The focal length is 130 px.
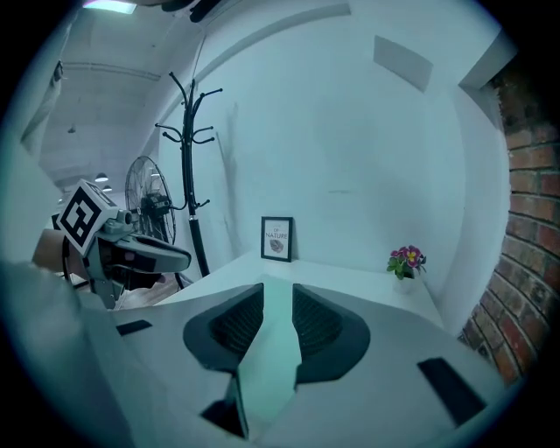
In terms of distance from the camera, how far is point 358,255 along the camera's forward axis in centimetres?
46.8

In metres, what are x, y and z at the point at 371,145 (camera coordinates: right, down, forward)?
(0.323, -0.264, 0.377)

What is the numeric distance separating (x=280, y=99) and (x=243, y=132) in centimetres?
25.2

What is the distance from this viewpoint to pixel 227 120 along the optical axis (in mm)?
657

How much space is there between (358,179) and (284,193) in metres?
0.30

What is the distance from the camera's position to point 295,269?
1.741 ft

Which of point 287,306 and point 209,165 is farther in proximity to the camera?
point 209,165

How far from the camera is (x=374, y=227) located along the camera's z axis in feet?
1.40

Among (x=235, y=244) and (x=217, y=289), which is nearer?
(x=217, y=289)

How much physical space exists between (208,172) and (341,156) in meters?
0.81

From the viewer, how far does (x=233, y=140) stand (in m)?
0.66

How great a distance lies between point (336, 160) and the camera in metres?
0.45

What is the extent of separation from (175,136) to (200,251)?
1.26 metres

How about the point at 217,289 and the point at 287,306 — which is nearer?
the point at 287,306

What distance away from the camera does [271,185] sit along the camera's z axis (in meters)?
0.60

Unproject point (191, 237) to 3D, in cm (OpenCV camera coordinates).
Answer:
(-81.7, 15.9, 108.8)

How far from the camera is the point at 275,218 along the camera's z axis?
605 millimetres

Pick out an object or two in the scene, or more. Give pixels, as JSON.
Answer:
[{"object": "folder", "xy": [267, 373]}]
